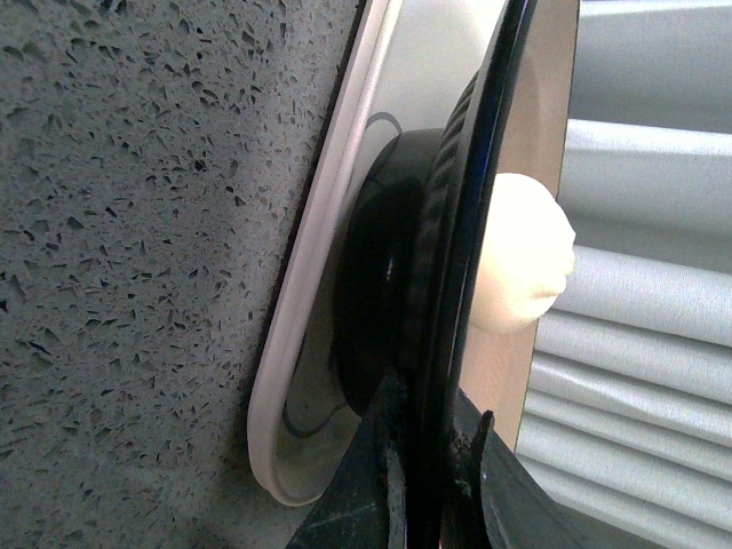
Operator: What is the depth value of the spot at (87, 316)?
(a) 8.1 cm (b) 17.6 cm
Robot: a
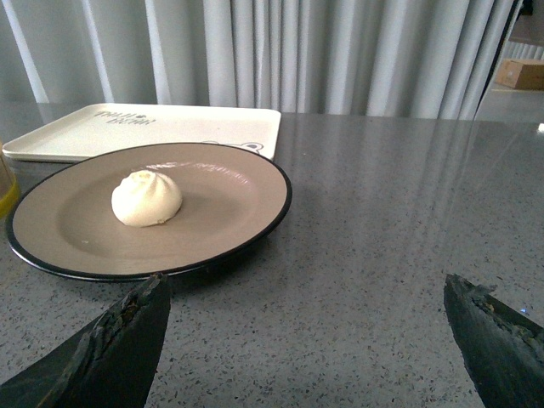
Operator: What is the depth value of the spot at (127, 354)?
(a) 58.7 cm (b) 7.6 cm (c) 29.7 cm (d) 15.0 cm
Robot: b
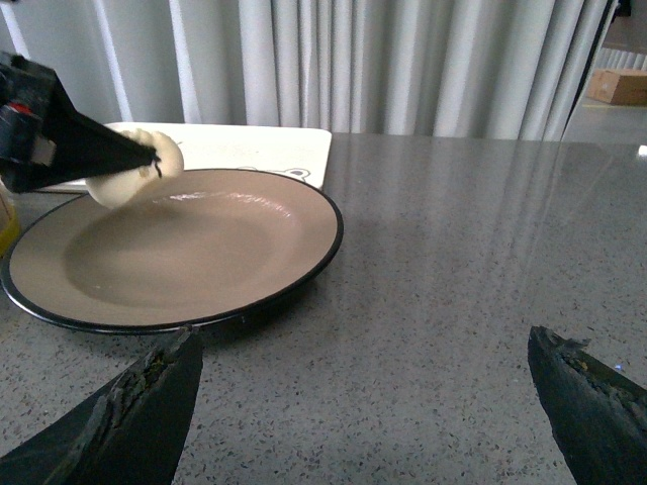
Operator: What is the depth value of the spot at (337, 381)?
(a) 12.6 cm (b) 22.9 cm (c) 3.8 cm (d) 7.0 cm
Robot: b
